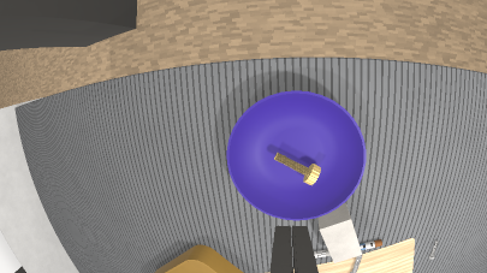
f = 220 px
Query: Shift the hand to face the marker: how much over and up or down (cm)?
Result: Right 14.8 centimeters, then down 23.6 centimeters.
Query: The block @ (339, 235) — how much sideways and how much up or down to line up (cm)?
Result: Right 8.6 centimeters, then down 17.4 centimeters.
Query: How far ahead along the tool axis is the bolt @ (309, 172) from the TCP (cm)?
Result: About 17.1 centimeters.
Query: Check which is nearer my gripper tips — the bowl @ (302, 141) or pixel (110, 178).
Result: The bowl.
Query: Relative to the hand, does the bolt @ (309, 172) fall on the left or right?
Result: Right.
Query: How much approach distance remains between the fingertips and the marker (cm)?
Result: About 14.8 centimeters.
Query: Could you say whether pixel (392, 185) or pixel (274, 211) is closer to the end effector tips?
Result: Pixel (274, 211).
